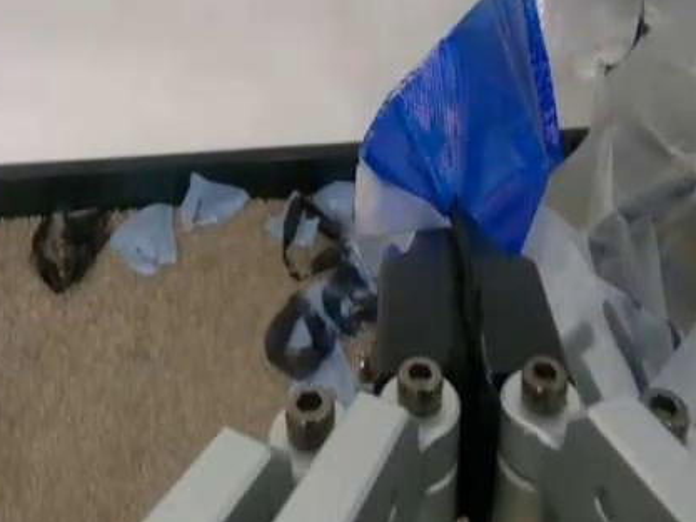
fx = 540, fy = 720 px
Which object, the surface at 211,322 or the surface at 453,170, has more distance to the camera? the surface at 211,322
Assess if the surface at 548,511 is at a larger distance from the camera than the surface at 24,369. no
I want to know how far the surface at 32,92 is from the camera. 17.0 inches
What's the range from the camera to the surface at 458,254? 4.7 inches
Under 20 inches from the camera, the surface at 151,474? yes
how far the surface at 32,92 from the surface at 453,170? 16.0 inches
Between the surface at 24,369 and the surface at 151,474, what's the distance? 5.0 inches
